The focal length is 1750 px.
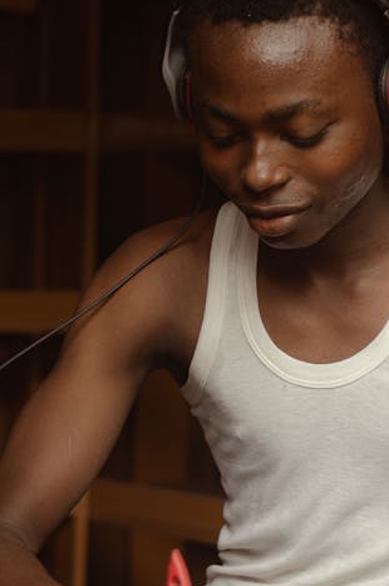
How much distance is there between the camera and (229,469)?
2.05 meters

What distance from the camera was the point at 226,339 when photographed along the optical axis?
6.62 feet

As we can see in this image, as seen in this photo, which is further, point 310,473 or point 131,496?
point 131,496

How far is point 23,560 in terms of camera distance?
72.2 inches

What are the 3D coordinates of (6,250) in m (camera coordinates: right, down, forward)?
(-0.45, -0.10, 4.20)

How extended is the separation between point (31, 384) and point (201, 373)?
204 cm

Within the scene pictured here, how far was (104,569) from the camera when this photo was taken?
13.1ft

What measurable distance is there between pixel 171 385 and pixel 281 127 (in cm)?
203

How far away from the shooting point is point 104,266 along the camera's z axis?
7.11 ft

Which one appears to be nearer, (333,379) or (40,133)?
(333,379)

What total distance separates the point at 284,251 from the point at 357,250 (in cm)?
10

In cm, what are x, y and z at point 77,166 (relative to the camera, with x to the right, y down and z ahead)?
(-26, -28, 392)

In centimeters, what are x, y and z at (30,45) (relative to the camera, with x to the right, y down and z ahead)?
(-39, -59, 418)

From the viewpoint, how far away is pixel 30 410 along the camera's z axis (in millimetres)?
2060

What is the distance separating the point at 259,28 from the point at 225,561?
0.63 m

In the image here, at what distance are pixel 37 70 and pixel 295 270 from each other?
225cm

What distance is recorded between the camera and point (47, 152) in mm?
3967

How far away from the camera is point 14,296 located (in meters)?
3.74

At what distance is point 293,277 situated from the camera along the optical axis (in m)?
2.03

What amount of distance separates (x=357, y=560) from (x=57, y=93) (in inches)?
95.5
